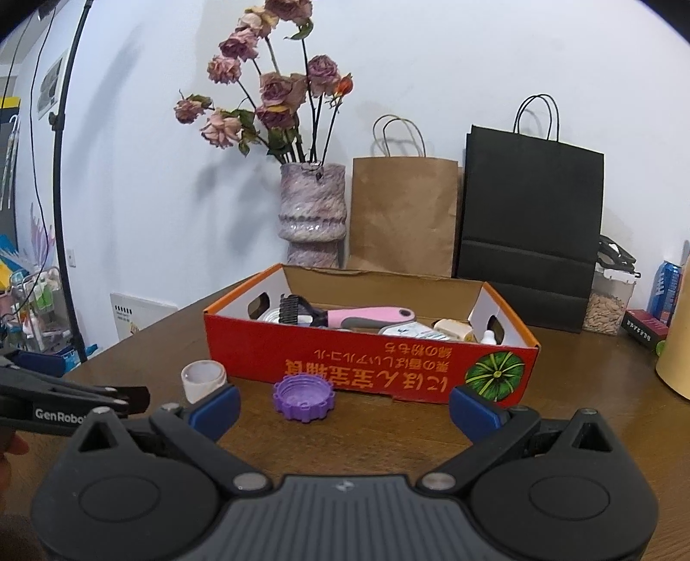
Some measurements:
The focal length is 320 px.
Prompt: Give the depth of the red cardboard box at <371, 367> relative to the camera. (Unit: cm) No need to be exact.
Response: approx. 29 centimeters

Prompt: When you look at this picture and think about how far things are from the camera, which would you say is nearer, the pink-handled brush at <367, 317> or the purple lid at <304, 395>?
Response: the purple lid

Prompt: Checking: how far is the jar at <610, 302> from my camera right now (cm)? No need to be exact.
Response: approx. 44 centimeters

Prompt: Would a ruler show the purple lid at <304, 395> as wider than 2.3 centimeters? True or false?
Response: true

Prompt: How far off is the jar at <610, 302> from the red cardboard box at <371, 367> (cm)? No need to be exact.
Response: approx. 49 centimeters

